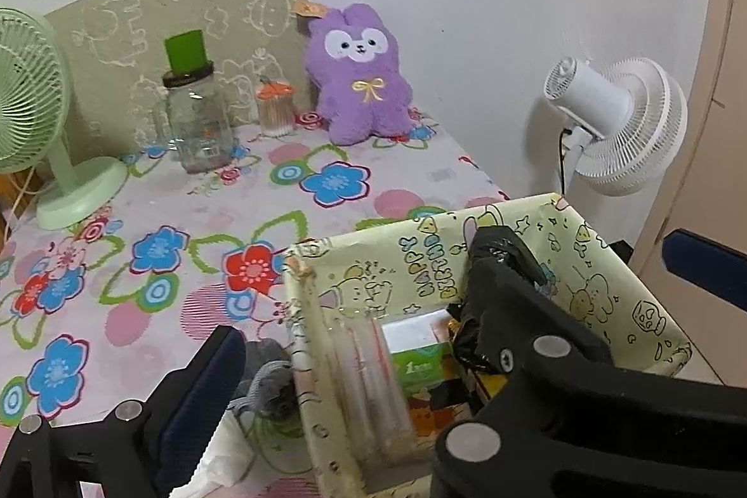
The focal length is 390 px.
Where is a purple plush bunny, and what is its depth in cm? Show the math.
Location: (361, 75)
Endpoints: (317, 87), (400, 65)
Apparent span = sqrt((400 - 317)**2 + (87 - 65)**2) = 86 px
Physical span ~ 12.1 cm
Depth = focal length * physical span / apparent span = 390 * 12.1 / 86 = 54.9 cm
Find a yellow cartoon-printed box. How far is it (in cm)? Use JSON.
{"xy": [383, 269], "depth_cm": 24.6}
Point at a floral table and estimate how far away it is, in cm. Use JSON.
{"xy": [142, 326], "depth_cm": 29.2}
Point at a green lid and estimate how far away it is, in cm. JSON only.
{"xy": [186, 52], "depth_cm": 40.3}
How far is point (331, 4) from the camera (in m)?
0.541
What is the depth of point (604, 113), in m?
0.598
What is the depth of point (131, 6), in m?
0.428
